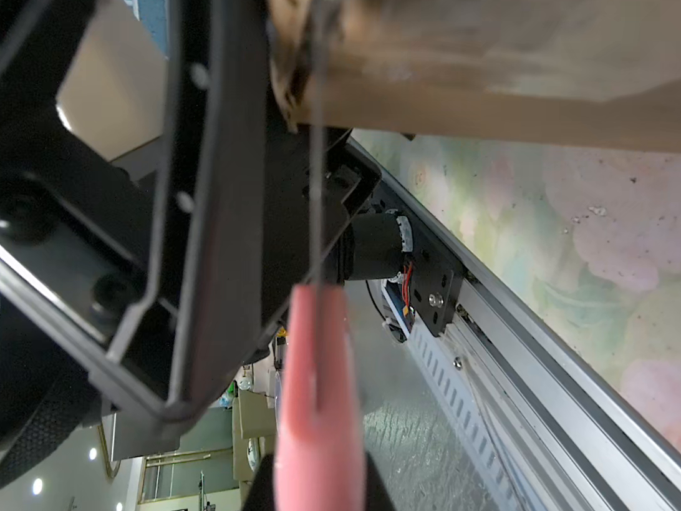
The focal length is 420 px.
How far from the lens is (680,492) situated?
0.197 metres

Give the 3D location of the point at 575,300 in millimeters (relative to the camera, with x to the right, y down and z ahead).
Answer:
(128, 22, 244)

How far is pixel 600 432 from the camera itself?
0.773 ft

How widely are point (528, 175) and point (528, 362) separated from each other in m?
0.111

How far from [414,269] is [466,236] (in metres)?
0.074

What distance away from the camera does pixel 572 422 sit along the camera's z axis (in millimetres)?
252

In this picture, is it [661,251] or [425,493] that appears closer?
[661,251]

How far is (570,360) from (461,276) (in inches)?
4.25

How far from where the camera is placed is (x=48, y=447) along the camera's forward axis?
13.3 centimetres

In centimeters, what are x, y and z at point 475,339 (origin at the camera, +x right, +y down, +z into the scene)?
(10.2, 6.0, 33.6)

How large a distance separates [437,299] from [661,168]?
19.1 cm

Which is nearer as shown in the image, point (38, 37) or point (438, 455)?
point (38, 37)

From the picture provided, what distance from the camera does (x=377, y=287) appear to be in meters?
0.489

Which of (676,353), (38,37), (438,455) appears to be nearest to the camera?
(38,37)

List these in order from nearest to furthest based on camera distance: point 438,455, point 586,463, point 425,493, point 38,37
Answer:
point 38,37
point 586,463
point 438,455
point 425,493

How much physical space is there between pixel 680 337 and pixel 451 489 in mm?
246

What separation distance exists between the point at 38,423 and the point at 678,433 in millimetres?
250

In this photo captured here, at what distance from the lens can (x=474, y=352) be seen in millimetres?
338

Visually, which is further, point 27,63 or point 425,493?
point 425,493

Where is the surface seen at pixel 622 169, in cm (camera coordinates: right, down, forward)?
(13.5, -4.0, 21.3)

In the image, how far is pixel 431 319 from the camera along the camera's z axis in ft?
1.252

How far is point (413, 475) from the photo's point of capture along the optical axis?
1.470 feet

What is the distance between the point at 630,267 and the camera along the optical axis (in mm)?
213
